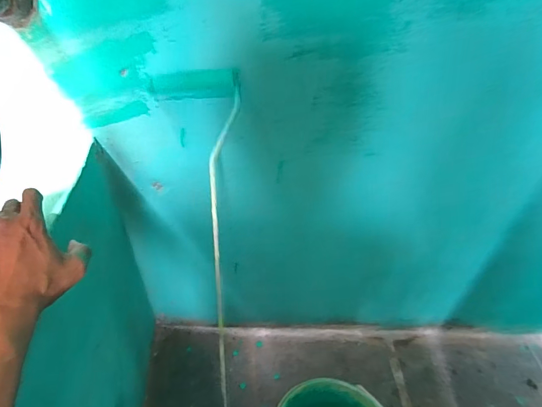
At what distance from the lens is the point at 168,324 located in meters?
0.85

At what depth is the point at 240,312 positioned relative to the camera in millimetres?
838

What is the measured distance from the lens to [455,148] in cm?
61.1

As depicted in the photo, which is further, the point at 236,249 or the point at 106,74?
the point at 236,249

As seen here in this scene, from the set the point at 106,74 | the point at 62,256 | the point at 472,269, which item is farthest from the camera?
the point at 472,269

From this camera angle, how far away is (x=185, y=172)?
574 millimetres

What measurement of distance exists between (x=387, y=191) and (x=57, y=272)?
531 millimetres

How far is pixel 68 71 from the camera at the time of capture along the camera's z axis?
1.536ft

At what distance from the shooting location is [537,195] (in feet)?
2.23

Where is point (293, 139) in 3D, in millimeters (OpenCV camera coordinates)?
(28, -90, 560)

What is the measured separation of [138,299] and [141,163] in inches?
11.92

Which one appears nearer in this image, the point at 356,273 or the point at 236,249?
the point at 236,249

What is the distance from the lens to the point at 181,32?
0.46 meters

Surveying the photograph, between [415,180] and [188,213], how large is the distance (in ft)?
1.24

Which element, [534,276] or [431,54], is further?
[534,276]

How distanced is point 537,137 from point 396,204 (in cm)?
20.5

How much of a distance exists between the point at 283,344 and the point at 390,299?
10.00 inches

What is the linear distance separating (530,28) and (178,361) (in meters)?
0.81

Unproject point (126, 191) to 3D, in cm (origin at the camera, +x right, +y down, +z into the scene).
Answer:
(-24.3, -2.0, 59.4)

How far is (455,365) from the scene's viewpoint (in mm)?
859

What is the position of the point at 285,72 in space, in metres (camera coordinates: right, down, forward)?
(0.013, -0.163, 0.498)

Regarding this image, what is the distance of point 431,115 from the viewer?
1.874 ft

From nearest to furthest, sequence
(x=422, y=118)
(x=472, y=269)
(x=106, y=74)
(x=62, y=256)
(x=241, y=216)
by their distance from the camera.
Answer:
(x=62, y=256) < (x=106, y=74) < (x=422, y=118) < (x=241, y=216) < (x=472, y=269)
